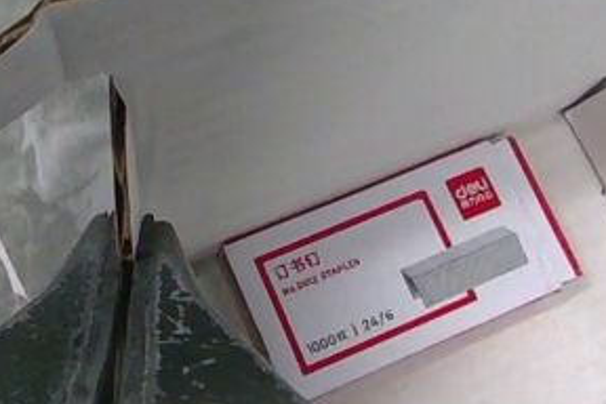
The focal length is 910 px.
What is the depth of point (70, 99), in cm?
22.5
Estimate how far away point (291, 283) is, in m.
0.198
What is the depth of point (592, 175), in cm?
22.3
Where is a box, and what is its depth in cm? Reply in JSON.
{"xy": [411, 259], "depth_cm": 20.1}
